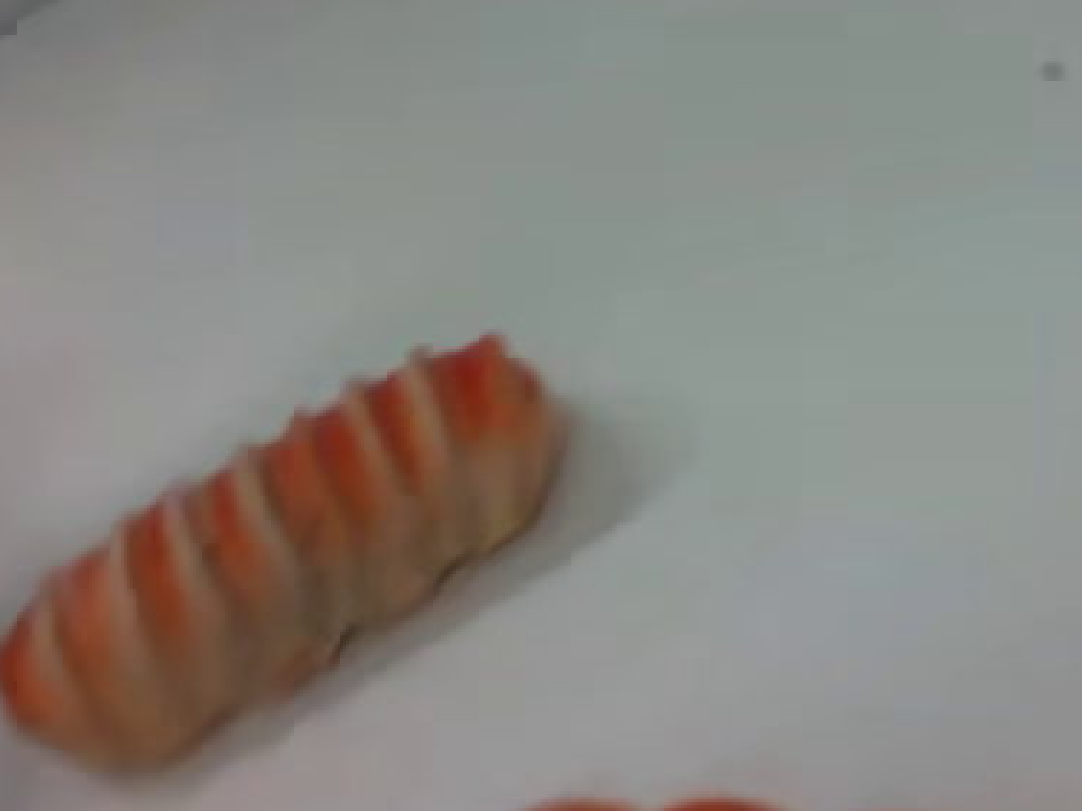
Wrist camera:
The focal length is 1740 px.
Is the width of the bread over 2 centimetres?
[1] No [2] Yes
2
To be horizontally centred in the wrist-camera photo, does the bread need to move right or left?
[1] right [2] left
1
